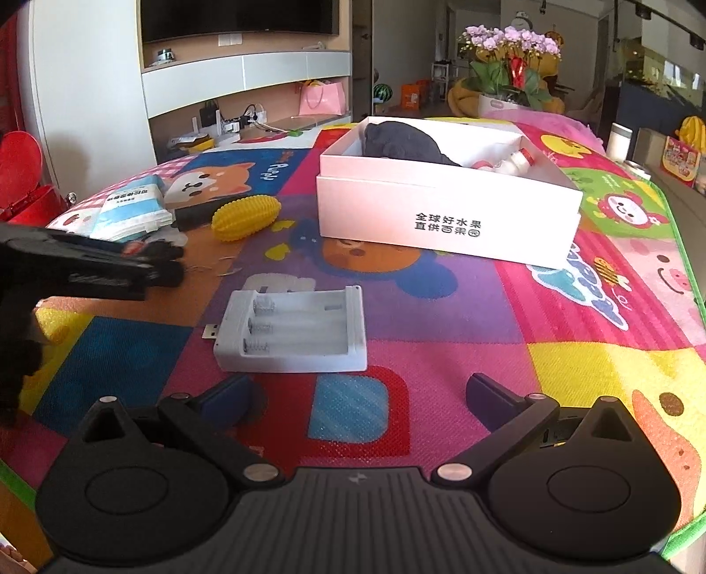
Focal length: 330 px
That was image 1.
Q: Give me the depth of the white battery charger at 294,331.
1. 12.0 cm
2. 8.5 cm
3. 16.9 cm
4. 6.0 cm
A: 3.
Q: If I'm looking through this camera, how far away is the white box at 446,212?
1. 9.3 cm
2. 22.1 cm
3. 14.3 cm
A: 2.
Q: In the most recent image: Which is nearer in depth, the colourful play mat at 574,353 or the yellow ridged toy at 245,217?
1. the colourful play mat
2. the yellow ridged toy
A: 1.
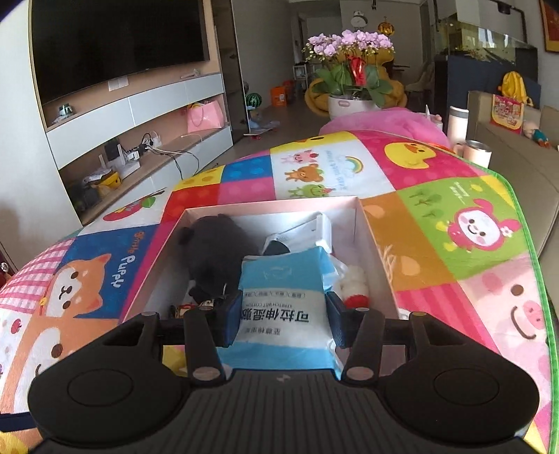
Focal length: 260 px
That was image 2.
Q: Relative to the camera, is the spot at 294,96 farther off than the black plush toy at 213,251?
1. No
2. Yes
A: 2.
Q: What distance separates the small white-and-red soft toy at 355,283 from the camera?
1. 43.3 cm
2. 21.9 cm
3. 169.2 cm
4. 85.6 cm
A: 2.
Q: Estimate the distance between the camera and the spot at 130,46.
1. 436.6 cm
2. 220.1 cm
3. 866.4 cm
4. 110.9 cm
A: 4.
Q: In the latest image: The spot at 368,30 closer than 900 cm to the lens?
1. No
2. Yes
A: 2.
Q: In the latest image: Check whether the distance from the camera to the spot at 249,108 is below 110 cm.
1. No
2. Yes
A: 1.
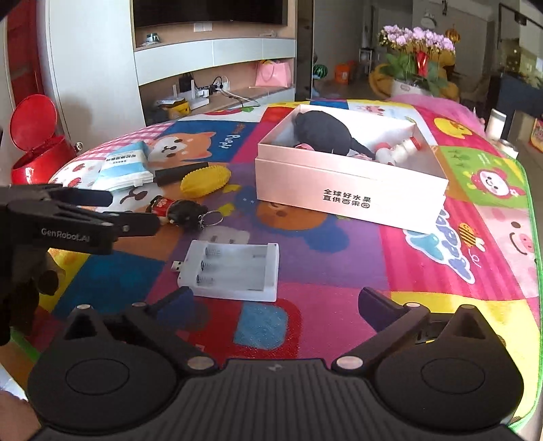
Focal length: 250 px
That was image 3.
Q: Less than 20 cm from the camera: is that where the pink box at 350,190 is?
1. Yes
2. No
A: 2.
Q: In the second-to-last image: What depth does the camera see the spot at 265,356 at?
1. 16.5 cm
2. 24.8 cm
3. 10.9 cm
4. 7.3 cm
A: 3.
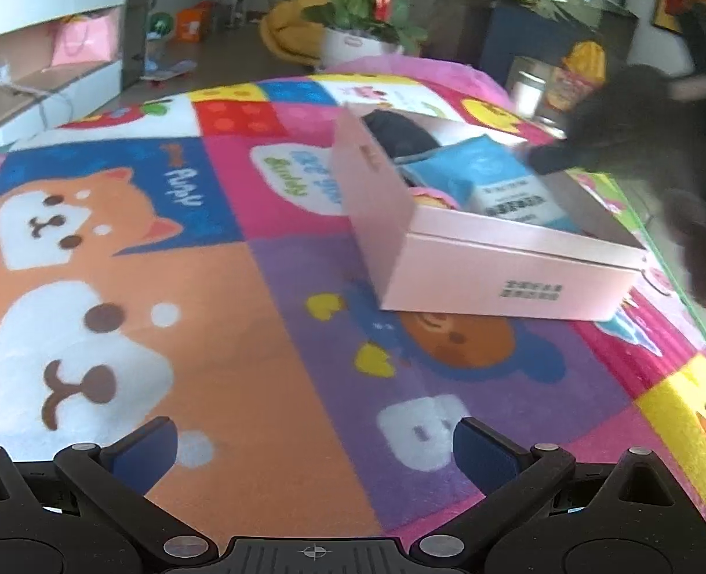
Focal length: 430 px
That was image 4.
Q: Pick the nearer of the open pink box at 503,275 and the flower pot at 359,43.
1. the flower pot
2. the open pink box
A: 2.
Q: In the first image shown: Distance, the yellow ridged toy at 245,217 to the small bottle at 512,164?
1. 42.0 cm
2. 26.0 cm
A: 2.
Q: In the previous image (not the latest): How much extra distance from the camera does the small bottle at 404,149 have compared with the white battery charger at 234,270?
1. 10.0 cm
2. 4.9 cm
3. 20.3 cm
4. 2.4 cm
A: 1.
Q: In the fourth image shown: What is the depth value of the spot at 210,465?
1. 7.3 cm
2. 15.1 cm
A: 2.
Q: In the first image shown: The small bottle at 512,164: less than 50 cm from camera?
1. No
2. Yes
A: 2.
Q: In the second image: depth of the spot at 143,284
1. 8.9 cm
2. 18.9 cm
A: 2.
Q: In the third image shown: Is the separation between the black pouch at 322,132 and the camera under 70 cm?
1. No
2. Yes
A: 2.
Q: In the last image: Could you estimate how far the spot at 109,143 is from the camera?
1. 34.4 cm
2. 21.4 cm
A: 1.
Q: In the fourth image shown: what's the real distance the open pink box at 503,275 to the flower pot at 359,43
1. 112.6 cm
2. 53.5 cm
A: 1.
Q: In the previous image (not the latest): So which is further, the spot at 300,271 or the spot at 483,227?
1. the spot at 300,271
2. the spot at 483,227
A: 2.
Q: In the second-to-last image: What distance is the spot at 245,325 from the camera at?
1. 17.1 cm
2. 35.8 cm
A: 1.
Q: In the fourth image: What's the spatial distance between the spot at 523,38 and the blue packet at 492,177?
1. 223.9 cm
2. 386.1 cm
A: 1.
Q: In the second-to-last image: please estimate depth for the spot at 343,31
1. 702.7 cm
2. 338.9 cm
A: 2.
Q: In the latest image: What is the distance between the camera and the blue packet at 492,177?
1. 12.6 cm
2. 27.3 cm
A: 2.
